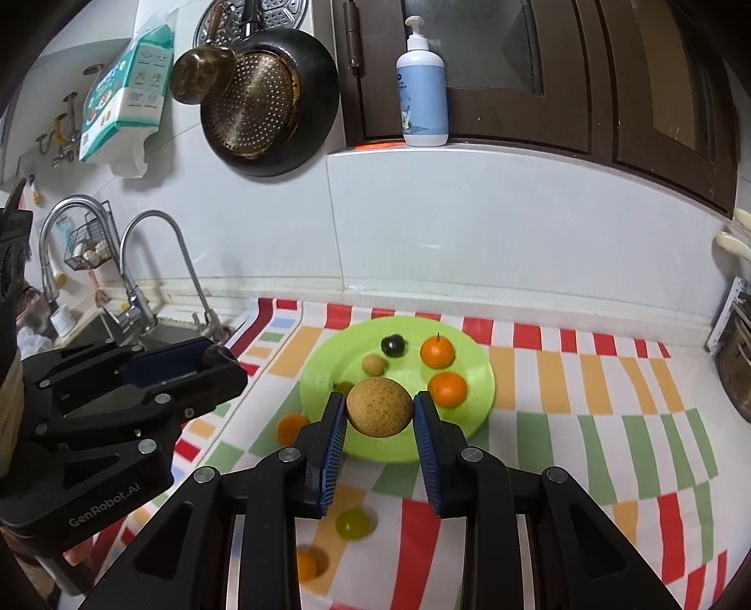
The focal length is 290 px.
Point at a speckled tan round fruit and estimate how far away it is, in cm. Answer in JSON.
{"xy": [379, 406], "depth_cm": 10.9}
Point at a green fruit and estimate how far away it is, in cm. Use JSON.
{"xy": [353, 521], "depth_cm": 18.7}
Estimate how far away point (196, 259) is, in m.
0.491
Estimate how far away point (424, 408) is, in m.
0.102
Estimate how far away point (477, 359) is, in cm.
32.9
